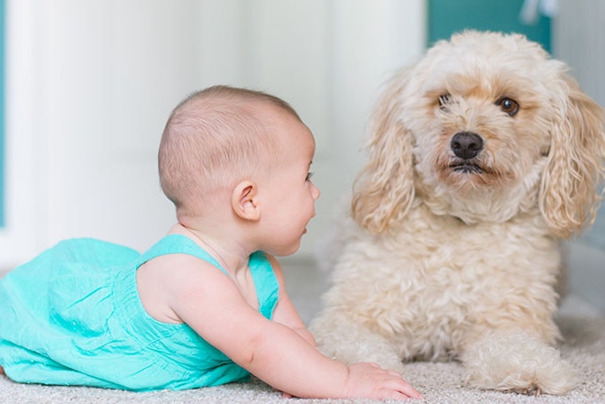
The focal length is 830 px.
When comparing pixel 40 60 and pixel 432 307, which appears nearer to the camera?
pixel 432 307

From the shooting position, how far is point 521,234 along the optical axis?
1476 mm

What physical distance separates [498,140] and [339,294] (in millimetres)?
389

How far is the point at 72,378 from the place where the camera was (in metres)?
1.24

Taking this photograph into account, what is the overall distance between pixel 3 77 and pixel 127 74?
1.67ft

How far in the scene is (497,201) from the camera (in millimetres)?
1450

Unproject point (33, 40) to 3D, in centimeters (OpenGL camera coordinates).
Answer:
(-108, 65, -331)

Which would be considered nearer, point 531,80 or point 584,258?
point 531,80

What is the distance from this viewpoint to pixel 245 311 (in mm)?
1109

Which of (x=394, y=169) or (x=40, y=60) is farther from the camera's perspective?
(x=40, y=60)

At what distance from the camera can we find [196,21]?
10.8ft

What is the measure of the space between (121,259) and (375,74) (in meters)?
2.01

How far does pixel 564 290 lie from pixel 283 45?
1.82 metres

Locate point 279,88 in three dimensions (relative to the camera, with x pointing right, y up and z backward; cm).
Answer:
(-9, 45, -330)

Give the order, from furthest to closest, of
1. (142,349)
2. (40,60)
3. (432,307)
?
(40,60), (432,307), (142,349)

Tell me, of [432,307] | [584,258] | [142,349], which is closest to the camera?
[142,349]

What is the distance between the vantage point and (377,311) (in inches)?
56.9

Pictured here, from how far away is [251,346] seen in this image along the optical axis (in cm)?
111

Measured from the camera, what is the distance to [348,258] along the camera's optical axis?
5.06ft

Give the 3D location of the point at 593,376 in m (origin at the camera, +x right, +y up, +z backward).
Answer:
(0.45, -0.27, -1.30)

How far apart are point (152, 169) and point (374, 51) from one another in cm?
101

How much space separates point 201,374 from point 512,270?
1.86 feet

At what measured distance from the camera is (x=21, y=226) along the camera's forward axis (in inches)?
132
